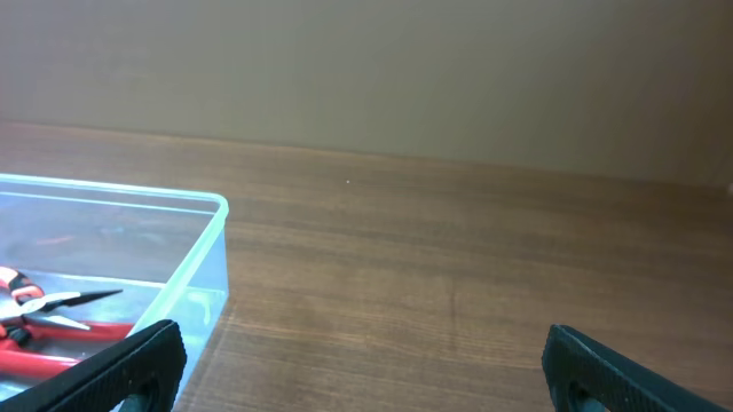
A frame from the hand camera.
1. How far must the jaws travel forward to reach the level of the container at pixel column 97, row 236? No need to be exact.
0.21 metres
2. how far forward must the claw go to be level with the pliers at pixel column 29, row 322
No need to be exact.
0.14 metres
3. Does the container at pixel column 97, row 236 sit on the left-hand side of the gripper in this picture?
yes
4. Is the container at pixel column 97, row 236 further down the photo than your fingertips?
no
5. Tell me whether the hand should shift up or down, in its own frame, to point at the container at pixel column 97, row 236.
down
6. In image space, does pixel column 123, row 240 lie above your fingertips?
yes
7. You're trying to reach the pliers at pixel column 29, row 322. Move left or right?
left
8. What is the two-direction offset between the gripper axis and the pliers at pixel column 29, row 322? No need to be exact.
left by 0.25 metres and down by 0.12 metres
